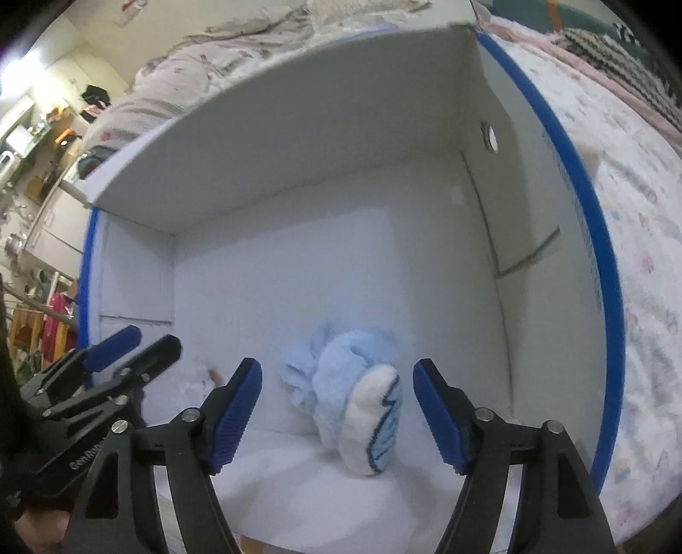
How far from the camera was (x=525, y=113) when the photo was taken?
0.221 ft

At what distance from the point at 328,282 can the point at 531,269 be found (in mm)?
143

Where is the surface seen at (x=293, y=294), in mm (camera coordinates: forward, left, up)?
(210, 37, 1)

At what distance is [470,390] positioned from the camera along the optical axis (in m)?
0.16

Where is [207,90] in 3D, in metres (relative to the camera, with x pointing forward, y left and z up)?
(0.589, 0.440, 0.686)

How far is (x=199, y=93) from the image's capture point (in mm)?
549

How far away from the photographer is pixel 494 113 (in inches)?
3.85

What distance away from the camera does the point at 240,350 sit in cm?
22.0

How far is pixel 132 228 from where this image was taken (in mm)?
213

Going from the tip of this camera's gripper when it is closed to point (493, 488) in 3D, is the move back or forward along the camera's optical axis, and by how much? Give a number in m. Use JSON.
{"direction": "back", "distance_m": 0.088}

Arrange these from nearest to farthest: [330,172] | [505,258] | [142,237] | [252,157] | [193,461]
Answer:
[193,461], [505,258], [252,157], [330,172], [142,237]

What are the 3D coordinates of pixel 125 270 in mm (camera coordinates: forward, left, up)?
(202, 218, 26)

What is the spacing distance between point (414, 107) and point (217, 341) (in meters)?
0.25

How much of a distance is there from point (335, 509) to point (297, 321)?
0.463 feet

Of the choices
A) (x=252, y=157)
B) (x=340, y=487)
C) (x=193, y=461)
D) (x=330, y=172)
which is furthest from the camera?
(x=330, y=172)

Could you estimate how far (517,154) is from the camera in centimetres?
9.4

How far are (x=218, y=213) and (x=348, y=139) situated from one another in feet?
0.52

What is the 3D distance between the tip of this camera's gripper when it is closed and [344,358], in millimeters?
7

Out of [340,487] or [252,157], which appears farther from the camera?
[252,157]

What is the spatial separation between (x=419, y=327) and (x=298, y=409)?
0.371 feet

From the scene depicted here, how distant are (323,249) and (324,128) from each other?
0.311 feet

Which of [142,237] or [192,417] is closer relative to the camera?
[192,417]

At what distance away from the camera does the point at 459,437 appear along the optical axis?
6.3cm

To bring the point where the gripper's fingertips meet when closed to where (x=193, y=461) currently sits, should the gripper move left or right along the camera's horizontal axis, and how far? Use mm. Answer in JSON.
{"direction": "left", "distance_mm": 39}

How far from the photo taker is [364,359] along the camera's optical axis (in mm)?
134

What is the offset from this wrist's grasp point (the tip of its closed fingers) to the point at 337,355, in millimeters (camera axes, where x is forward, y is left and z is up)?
(7, 2, 5)

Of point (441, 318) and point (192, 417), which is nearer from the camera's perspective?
point (192, 417)
